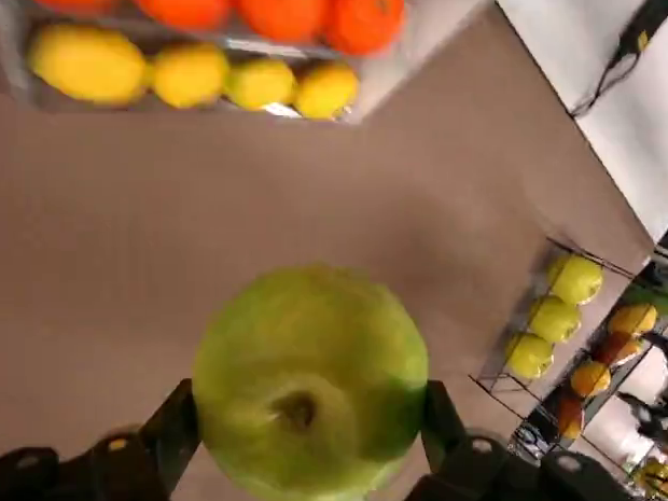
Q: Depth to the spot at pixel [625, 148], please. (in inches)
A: 37.9 inches
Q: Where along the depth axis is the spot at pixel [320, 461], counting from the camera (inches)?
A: 4.7 inches
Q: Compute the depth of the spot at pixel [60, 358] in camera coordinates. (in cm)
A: 51.3 centimetres
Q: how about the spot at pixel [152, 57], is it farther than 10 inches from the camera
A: yes
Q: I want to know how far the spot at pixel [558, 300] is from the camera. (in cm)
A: 97.6 centimetres
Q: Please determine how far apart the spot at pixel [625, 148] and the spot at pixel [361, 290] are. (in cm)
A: 109.6 centimetres
